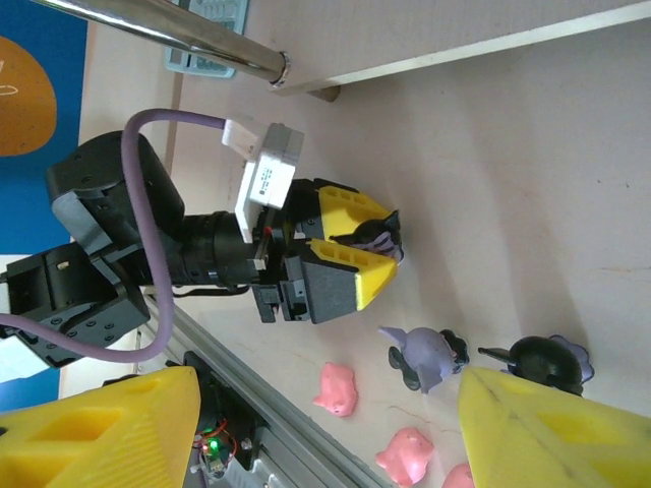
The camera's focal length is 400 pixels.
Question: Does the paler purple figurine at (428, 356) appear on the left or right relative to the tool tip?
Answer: right

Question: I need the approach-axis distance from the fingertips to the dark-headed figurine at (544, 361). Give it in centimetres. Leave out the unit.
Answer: 9.0

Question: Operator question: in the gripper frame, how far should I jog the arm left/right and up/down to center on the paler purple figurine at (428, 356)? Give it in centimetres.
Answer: right 6.4, down 10.5

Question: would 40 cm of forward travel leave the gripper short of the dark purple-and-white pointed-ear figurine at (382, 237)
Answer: no

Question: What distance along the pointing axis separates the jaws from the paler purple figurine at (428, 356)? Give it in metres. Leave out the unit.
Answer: 0.126

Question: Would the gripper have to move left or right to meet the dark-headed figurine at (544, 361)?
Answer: right

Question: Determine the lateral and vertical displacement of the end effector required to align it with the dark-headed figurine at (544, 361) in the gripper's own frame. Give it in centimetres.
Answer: right 11.4, down 7.6

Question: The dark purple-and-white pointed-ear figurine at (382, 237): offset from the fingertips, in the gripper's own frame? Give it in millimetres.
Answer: right 39, down 51, forward 187

